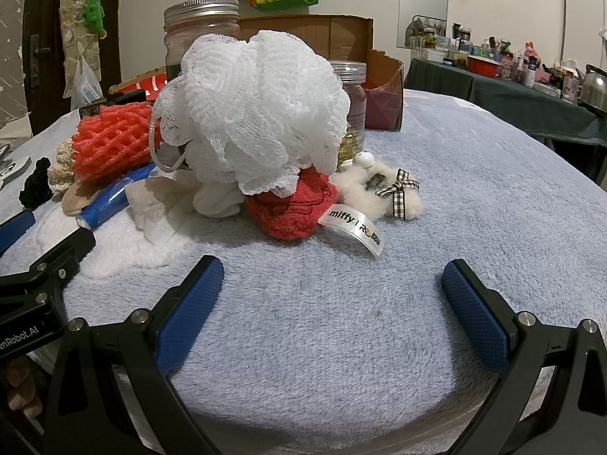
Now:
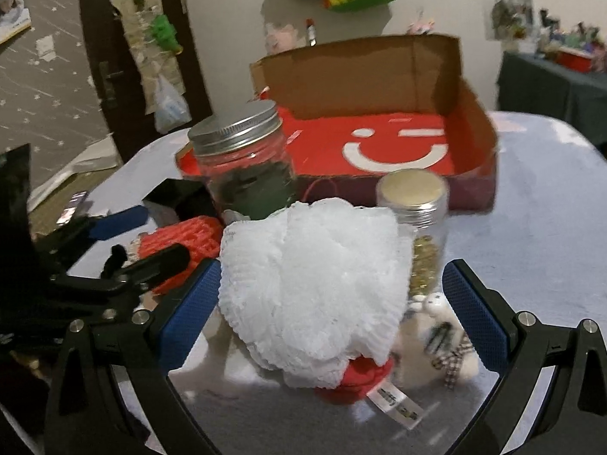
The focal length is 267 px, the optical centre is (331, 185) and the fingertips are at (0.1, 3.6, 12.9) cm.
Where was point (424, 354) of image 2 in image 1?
[366, 191]
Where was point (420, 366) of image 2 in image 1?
[365, 200]
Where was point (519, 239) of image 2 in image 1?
[429, 145]
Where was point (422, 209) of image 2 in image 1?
[348, 69]
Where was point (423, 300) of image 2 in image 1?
[352, 159]
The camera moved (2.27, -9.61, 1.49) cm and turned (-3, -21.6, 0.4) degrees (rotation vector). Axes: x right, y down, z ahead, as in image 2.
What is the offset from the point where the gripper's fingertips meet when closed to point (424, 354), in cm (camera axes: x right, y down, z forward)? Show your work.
Same point in image 1: (366, 191)
Lens distortion: too large to triangulate
Estimated depth ≈ 11.7 cm
Right of the camera ≈ 5.0 cm
Down from the camera ≈ 9.2 cm
Offset = (right, down, depth) − fingertips = (5.0, 9.2, 11.7) − (0.1, 3.6, 12.9) = (4.9, 5.6, -1.2) cm
Between the fingers? no
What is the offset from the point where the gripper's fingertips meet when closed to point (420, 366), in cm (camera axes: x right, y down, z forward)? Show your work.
Same point in image 1: (365, 200)
Lens distortion: too large to triangulate
Estimated depth ≈ 11.3 cm
Right of the camera ≈ 4.8 cm
Down from the camera ≈ 9.7 cm
Offset = (right, down, depth) − fingertips = (4.8, 9.7, 11.3) − (0.1, 3.6, 12.9) = (4.7, 6.1, -1.6) cm
Between the fingers? no
